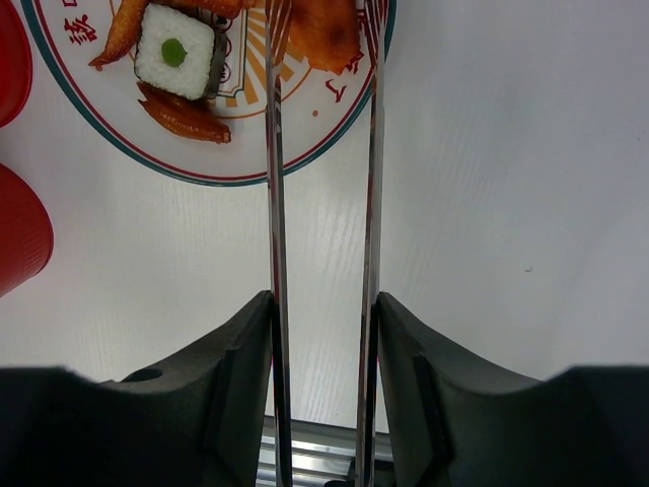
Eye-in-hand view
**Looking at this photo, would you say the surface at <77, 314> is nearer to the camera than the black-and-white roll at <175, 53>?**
No

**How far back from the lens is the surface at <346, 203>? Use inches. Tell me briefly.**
The surface at <346, 203> lies at roughly 10.7 in from the camera.

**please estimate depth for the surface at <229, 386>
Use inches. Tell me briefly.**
Along the camera's viewing axis, the surface at <229, 386> is 3.2 in out.

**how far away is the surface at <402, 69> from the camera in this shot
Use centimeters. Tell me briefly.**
The estimated depth of the surface at <402, 69> from the camera is 23.4 cm.

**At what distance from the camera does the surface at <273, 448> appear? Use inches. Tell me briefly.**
From the viewpoint of this photo, the surface at <273, 448> is 14.9 in away.

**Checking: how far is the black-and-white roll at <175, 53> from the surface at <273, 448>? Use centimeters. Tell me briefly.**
The black-and-white roll at <175, 53> and the surface at <273, 448> sit about 34.2 cm from each other.

